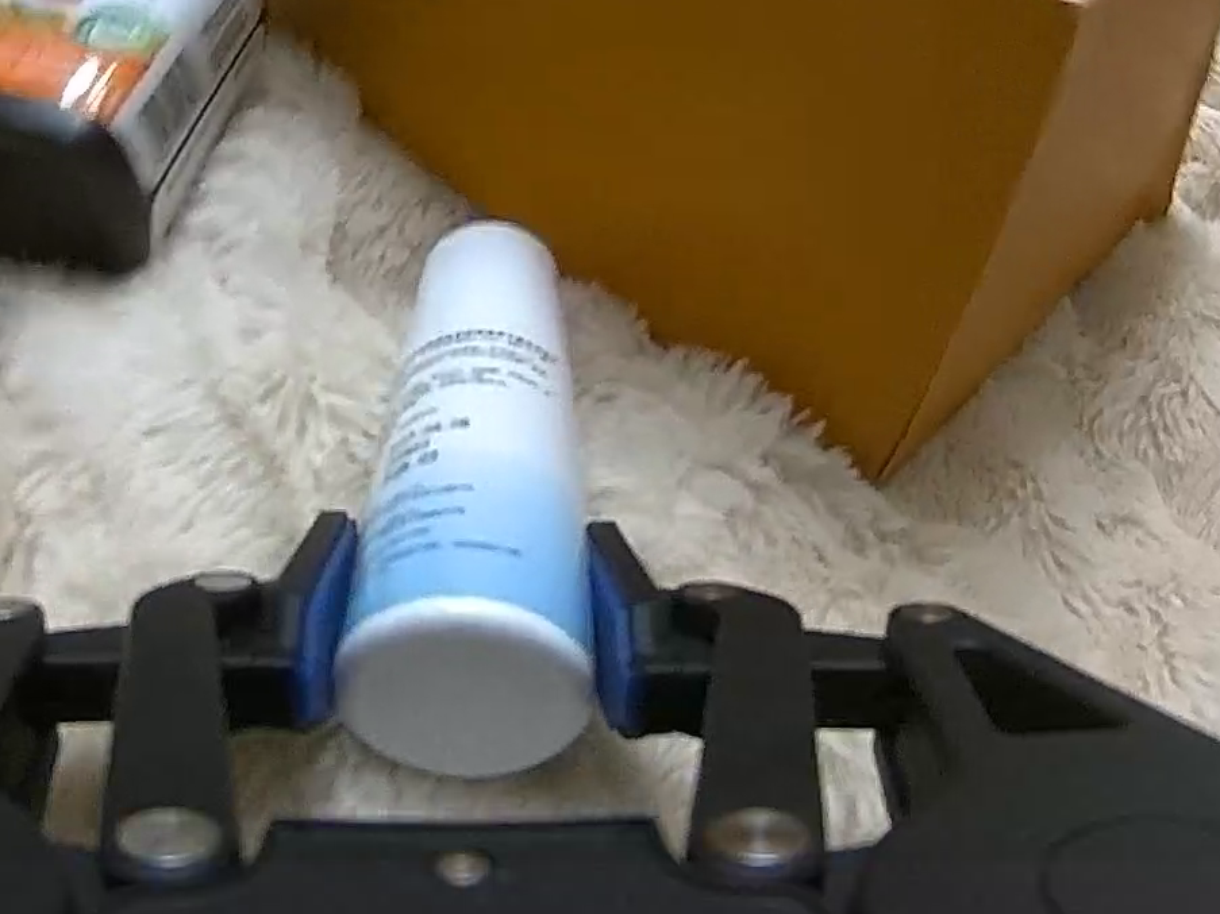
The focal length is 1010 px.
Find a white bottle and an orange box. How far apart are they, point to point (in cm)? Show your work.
White bottle: pixel (478, 452), depth ≈ 12.9 cm
Orange box: pixel (715, 34), depth ≈ 18.7 cm
Offset in the image plane ≈ 8.6 cm
Depth offset = 18.7 − 12.9 = 5.8 cm
Total distance = √(offset in the image plane² + depth offset²) = √(8.6² + 5.8²) = 10.4 cm
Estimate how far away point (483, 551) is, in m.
0.111
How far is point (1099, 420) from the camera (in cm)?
24.2
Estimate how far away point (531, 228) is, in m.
0.259
